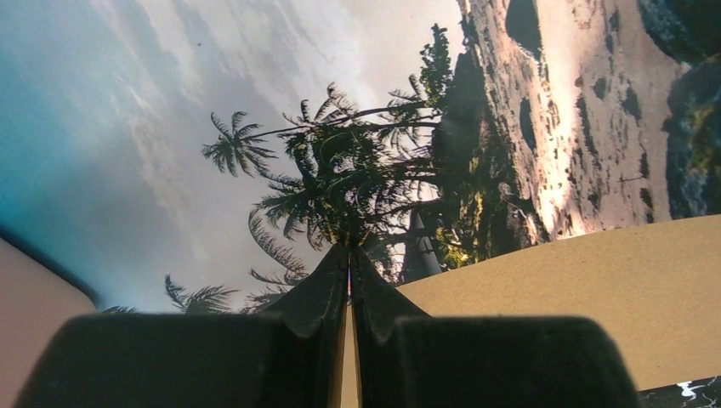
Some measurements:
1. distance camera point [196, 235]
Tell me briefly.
The distance between the lens and point [196, 235] is 14.1 centimeters.
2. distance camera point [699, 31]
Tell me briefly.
The distance between the lens and point [699, 31] is 10.4 centimeters.
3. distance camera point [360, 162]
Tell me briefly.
The distance between the lens and point [360, 162] is 12.6 centimeters.
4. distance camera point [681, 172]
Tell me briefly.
The distance between the lens and point [681, 172] is 13.0 centimeters.
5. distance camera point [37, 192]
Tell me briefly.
The distance between the lens and point [37, 192] is 13.0 centimeters.
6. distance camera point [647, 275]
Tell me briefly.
The distance between the lens and point [647, 275] is 16.4 centimeters.
